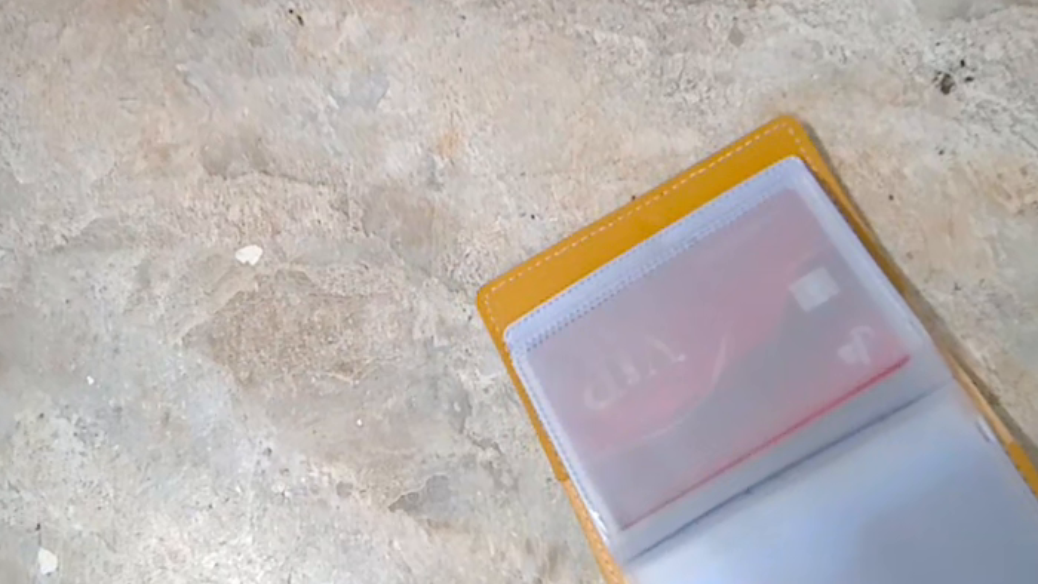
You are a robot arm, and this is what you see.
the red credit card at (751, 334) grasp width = 5.3cm
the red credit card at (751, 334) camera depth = 26.7cm
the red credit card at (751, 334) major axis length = 9.3cm
